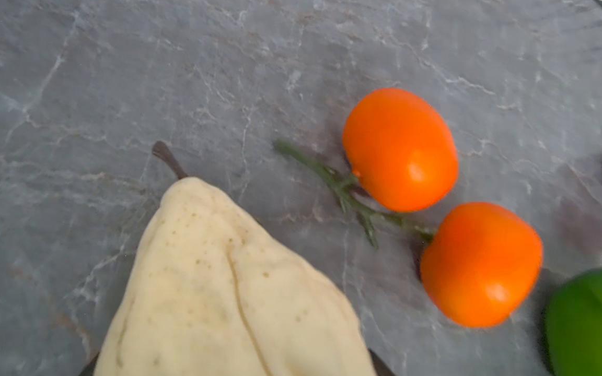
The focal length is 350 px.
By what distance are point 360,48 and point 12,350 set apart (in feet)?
0.564

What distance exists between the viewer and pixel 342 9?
0.166 m

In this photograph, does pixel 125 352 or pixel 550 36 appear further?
pixel 550 36

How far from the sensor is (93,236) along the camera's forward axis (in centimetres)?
10.7

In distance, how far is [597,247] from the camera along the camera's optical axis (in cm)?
21.9

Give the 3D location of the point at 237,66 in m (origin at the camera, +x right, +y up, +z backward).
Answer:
(-0.027, 0.047, -0.138)

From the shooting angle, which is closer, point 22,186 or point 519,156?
point 22,186

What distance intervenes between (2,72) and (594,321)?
24.2 cm

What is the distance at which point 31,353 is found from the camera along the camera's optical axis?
0.096 meters

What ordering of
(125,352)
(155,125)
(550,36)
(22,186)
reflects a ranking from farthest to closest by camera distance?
(550,36) → (155,125) → (22,186) → (125,352)

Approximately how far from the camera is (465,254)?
13.4 centimetres

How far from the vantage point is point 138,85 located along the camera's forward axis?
11.9cm

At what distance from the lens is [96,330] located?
10.4cm

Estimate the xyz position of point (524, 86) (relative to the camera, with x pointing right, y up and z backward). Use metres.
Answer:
(0.119, 0.053, -0.214)

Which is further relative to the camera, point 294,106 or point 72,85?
point 294,106

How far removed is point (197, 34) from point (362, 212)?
9.6 centimetres

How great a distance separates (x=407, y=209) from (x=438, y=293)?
3.4 centimetres

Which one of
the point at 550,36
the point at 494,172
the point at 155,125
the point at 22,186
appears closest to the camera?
the point at 22,186

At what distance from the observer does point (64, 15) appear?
109 mm

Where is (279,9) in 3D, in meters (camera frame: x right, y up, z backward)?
(-0.010, 0.074, -0.151)

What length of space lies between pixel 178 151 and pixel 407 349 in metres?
0.119

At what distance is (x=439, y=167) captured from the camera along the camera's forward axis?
4.95 inches

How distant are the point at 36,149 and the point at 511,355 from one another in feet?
0.694
